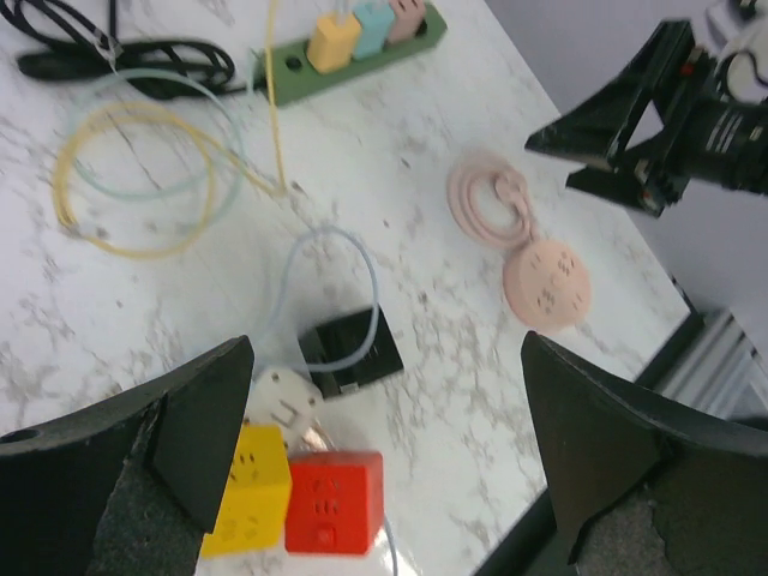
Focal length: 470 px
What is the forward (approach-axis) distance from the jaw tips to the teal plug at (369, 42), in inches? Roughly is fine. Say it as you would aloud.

Sixteen inches.

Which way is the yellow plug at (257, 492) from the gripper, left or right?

Left.

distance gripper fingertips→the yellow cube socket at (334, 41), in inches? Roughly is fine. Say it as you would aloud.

Fifteen inches.

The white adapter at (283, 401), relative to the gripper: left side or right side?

Left.

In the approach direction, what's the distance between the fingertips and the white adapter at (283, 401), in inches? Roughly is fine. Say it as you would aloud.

Four inches.

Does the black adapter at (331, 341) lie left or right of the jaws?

Left.

